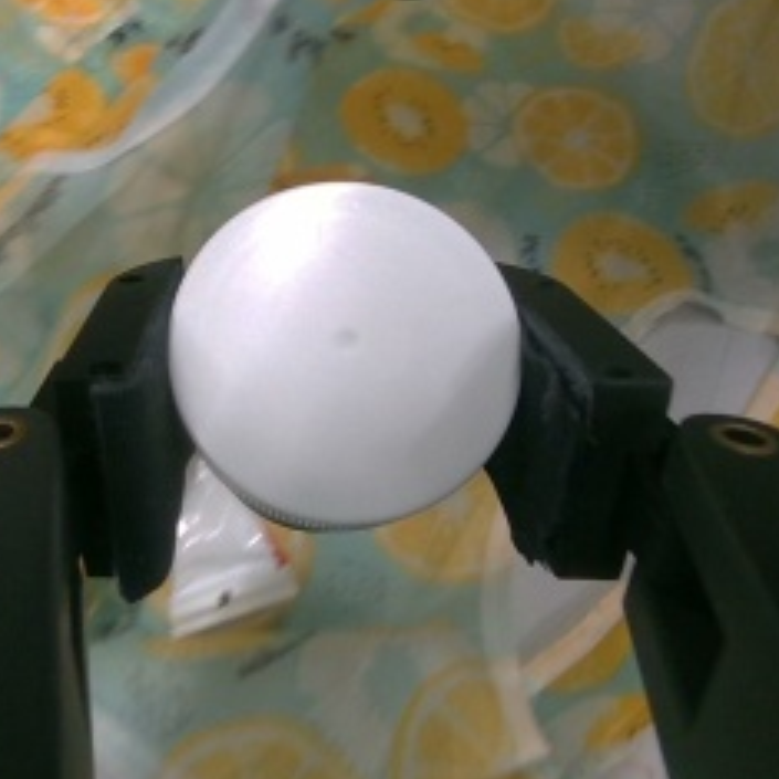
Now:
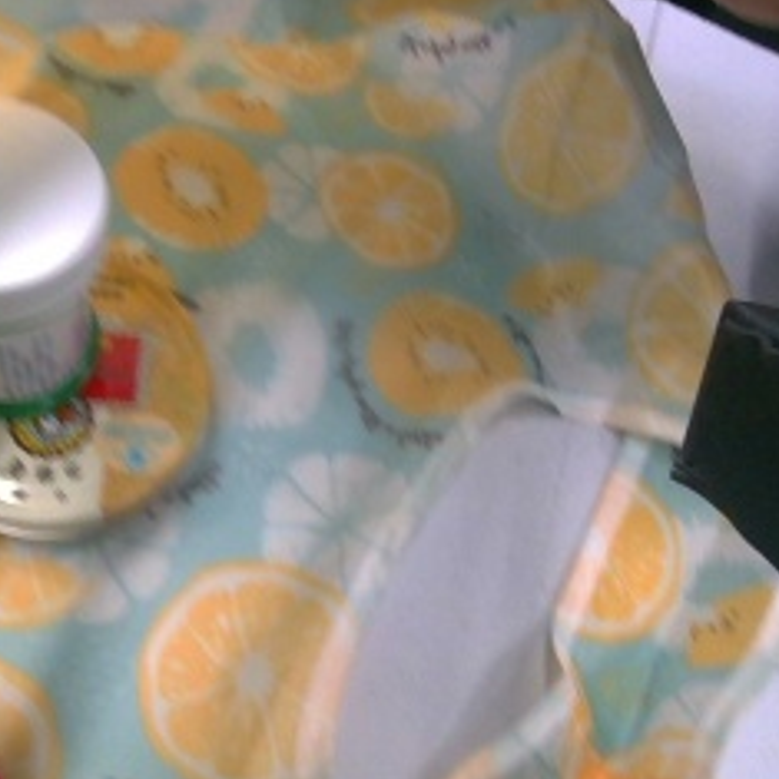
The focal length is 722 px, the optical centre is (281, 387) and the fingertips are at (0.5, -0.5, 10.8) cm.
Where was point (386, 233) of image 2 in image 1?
[571, 160]
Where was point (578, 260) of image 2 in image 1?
[755, 182]
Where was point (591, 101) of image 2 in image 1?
out of view
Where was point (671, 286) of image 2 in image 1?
out of view
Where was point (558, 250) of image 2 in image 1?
[736, 173]
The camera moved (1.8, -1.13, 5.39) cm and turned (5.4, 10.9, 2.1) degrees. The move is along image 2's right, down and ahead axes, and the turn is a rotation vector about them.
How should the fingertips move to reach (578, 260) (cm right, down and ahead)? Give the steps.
Same point in image 1: (755, 182)
Lens distortion: small, but the point shifts too little to triangulate reliably
Estimated depth ~ 22.6 cm
Right of the camera = (x - centre x) * depth / focal length = (578 - 281) * 22.6 / 722 = 9.3 cm
Down from the camera = (y - centre y) * depth / focal length = (260 - 387) * 22.6 / 722 = -4.0 cm
From the fingertips = (right, down, depth) - fingertips = (9.3, -4.0, 22.6) - (0.5, -0.5, 10.8) = (8.8, -3.5, 11.8) cm
Would closing now pinch that exact spot? no
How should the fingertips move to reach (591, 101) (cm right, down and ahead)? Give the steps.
Same point in image 1: out of view, so can't triangulate
Estimated depth ~ 21.6 cm
Right of the camera ~ 9.4 cm
Down from the camera ~ -8.7 cm
From the fingertips = (right, down, depth) - fingertips = (9.4, -8.7, 21.6) - (0.5, -0.5, 10.8) = (8.9, -8.2, 10.8) cm
Would closing now pinch that exact spot? no
